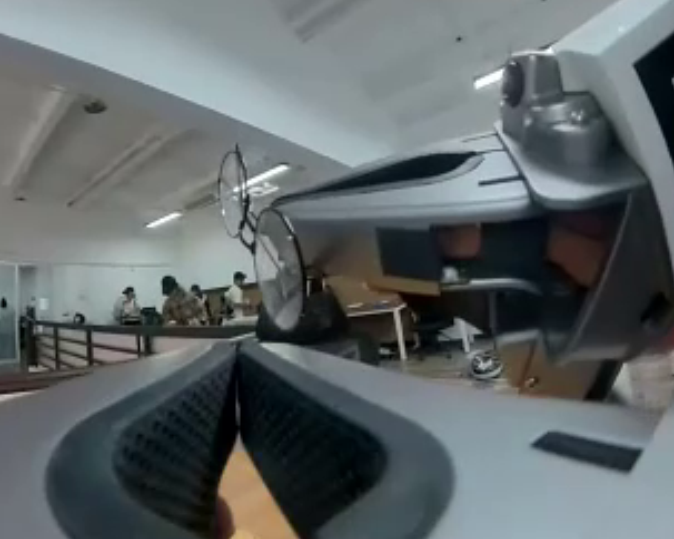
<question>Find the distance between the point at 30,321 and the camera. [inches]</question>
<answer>It's about 157.5 in away.</answer>
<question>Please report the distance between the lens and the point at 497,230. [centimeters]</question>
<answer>Around 10.7 cm.</answer>
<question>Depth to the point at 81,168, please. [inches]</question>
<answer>Depth: 160.1 in.</answer>
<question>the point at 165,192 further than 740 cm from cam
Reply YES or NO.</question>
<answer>NO</answer>
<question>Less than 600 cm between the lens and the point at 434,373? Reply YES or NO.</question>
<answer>YES</answer>
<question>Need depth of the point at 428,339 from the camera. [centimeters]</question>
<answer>475.5 cm from the camera.</answer>
